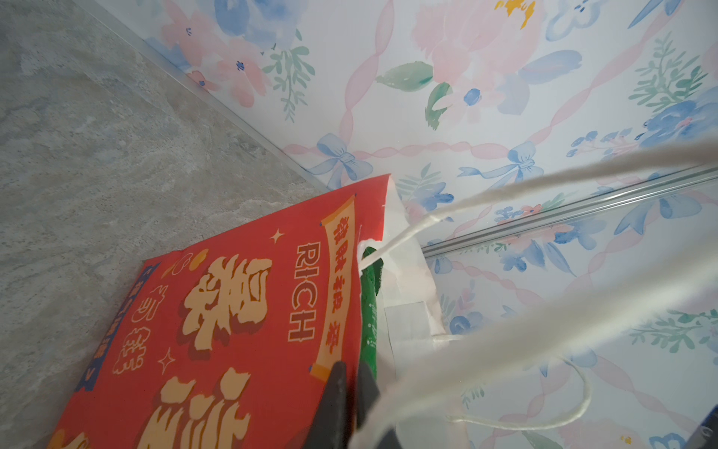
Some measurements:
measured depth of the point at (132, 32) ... 33.1 cm
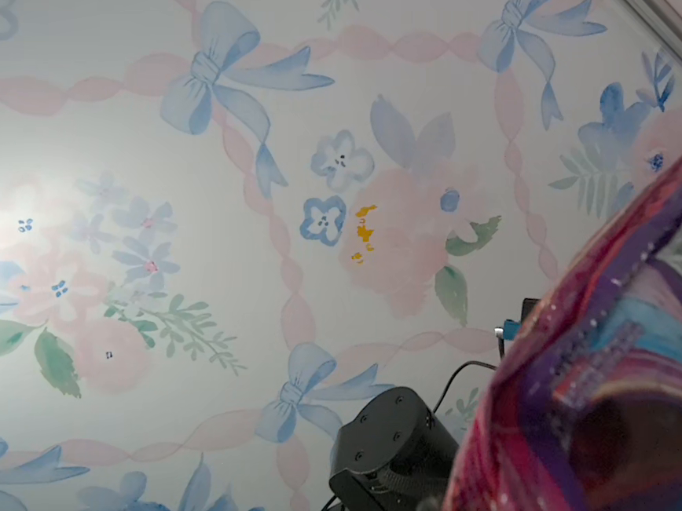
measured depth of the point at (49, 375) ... 73.0 cm
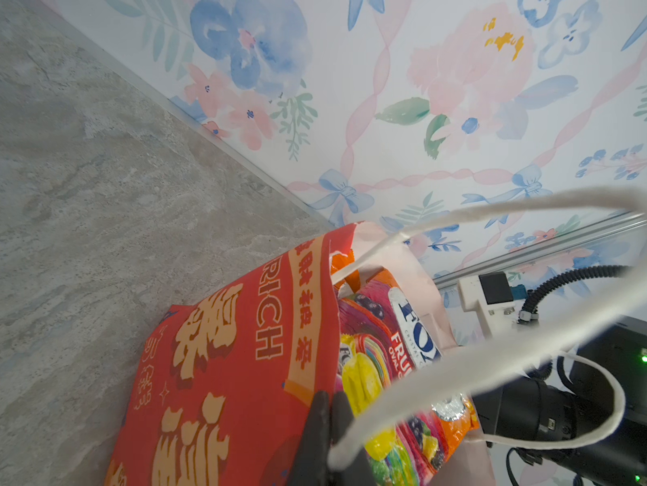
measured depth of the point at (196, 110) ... 44.9 cm
